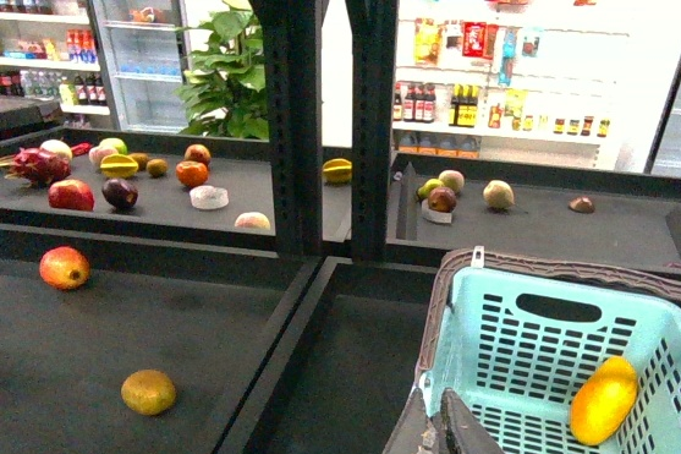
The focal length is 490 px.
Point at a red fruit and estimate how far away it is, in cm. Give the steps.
Position in the image: (62, 266)
Endpoints: (64, 246), (64, 290)
Size in pixels = 290 - 246 = 44 px
Physical size: about 8.3 cm
Distance = focal length * physical size / size in pixels = 490 * 8.3 / 44 = 92.4 cm
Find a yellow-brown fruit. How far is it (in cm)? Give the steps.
Position in the image: (148, 390)
Endpoints: (120, 392), (176, 392)
Size in pixels = 176 - 120 = 56 px
Physical size: about 7.3 cm
Distance = focal length * physical size / size in pixels = 490 * 7.3 / 56 = 63.9 cm
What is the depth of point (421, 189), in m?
1.399
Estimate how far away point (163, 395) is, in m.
0.650
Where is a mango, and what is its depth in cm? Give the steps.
Position in the image: (604, 398)
Endpoints: (574, 437), (634, 368)
Size in pixels = sqrt((634 - 574)^2 + (437 - 368)^2) = 91 px
Physical size: about 11.4 cm
Distance = focal length * physical size / size in pixels = 490 * 11.4 / 91 = 61.4 cm
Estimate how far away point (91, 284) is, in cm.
94.4
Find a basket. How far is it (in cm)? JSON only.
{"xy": [489, 294], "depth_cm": 64.1}
